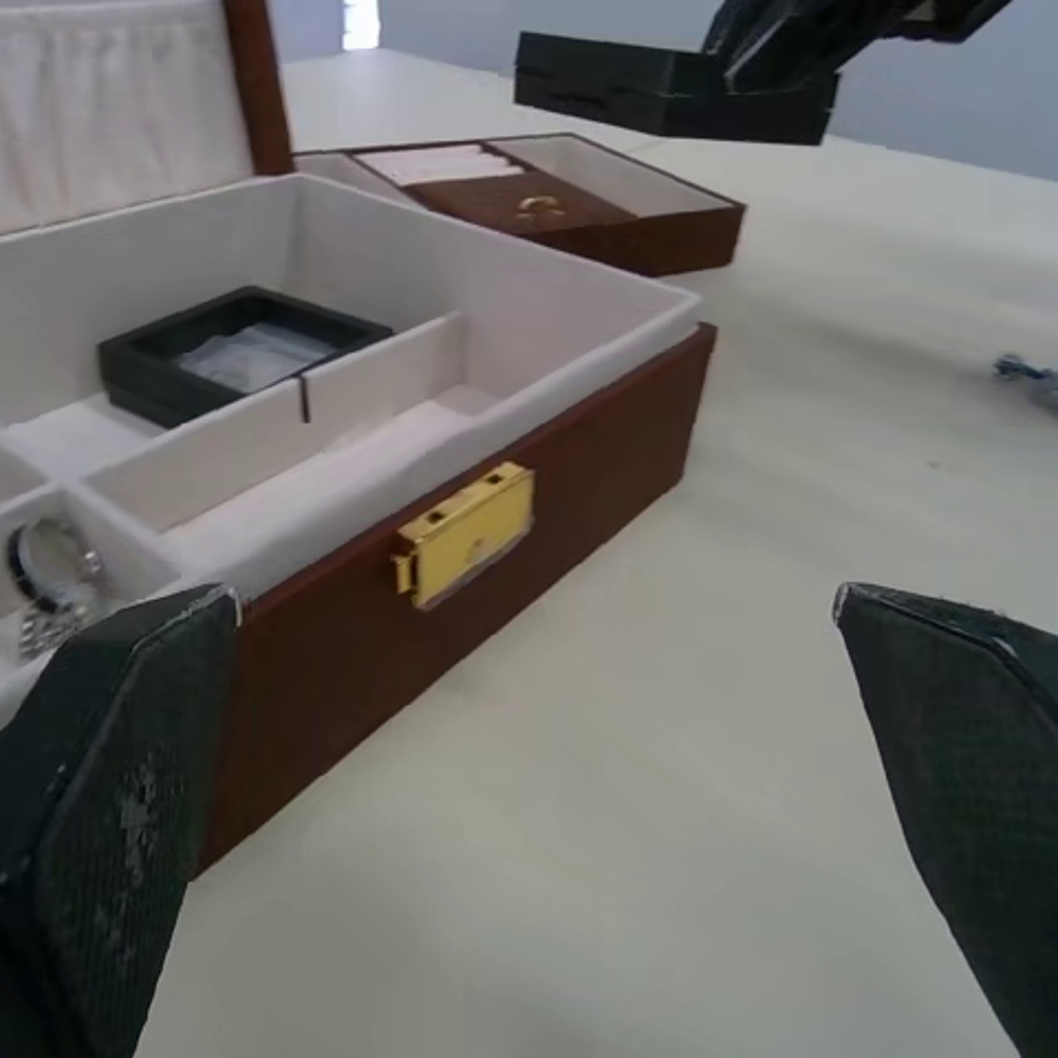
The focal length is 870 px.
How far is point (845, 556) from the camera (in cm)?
24.0
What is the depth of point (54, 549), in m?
0.19
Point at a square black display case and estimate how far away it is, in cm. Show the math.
Location: (250, 340)
Opposite edges: (108, 396), (327, 309)
Size in pixels = √((327 − 108)² + (396 − 309)²) = 236 px
Physical size ≈ 7.7 cm
Distance from the camera = focal length × physical size / size in pixels = 870 × 7.7 / 236 = 28.4 cm
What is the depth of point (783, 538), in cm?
24.6
